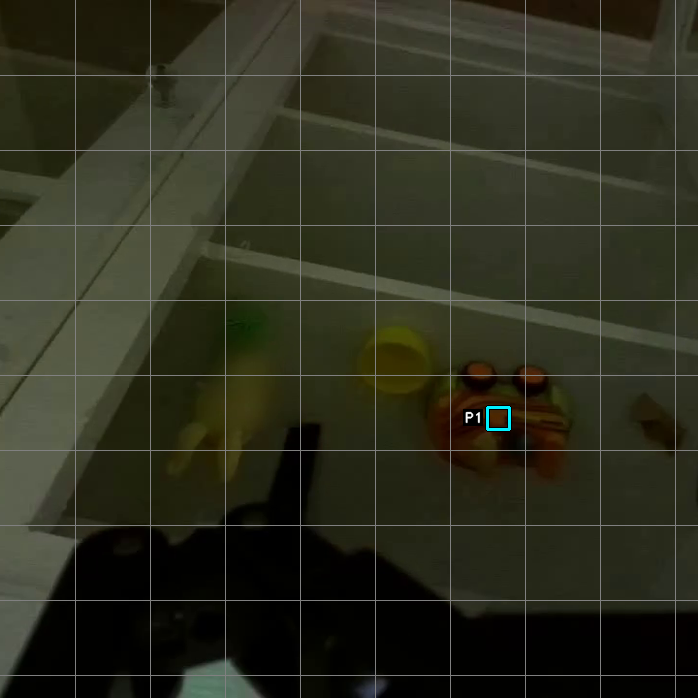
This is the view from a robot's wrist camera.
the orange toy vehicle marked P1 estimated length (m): 0.121
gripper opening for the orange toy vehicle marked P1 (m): 0.078
